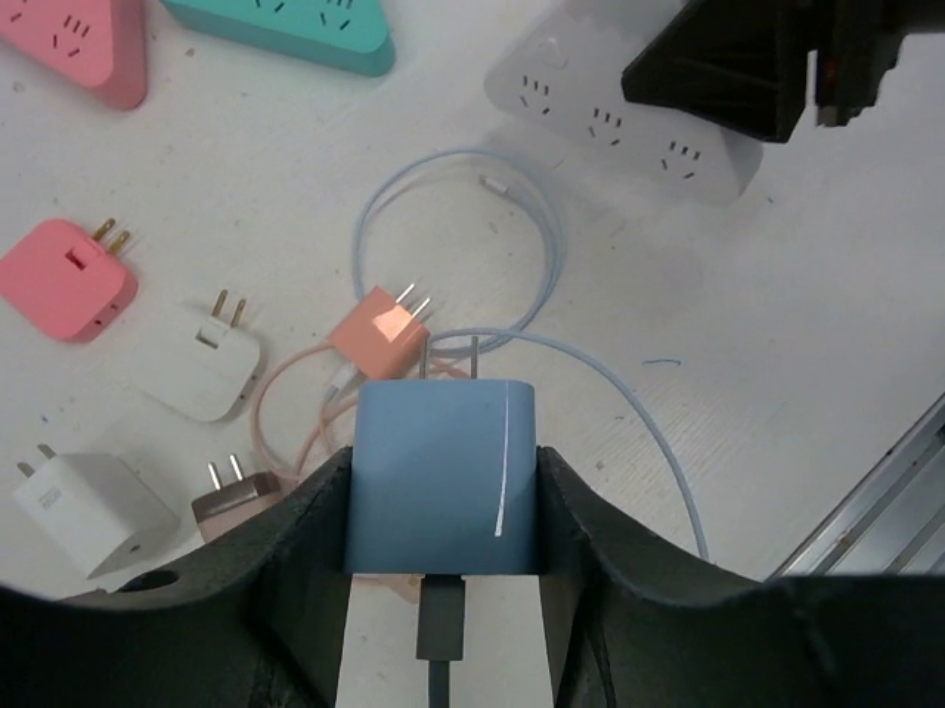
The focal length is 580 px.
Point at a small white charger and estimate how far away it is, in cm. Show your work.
Position in the image: (86, 500)
Endpoints: (47, 460), (142, 558)
Apparent span = sqrt((142 - 47)^2 + (558 - 460)^2) = 136 px
Actual span ≈ 7.0 cm
Depth = focal length * actual span / apparent span = 580 * 7.0 / 136 = 29.9 cm
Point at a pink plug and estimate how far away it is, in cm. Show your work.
Position in the image: (67, 283)
Endpoints: (68, 221), (68, 339)
Apparent span = 339 - 221 = 118 px
Actual span ≈ 7.1 cm
Depth = focal length * actual span / apparent span = 580 * 7.1 / 118 = 34.9 cm
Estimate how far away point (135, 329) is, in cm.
34.0
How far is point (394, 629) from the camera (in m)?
0.32
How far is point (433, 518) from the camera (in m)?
0.12
